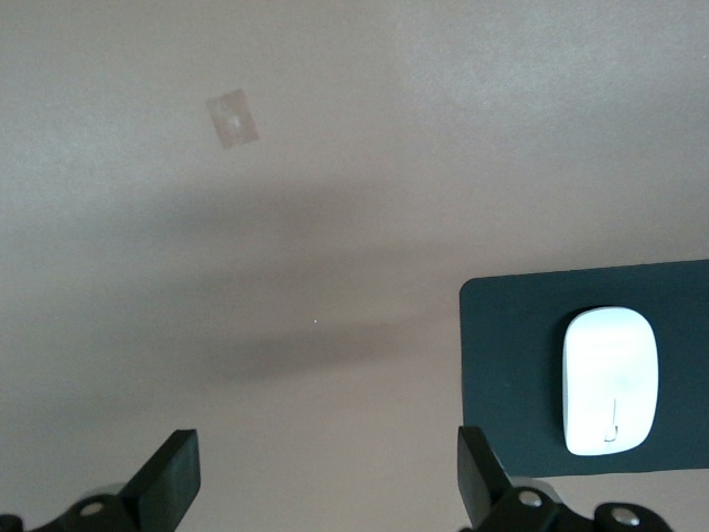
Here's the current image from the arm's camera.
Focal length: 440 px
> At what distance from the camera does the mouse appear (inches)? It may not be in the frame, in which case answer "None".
about 11.0 inches
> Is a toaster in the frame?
no
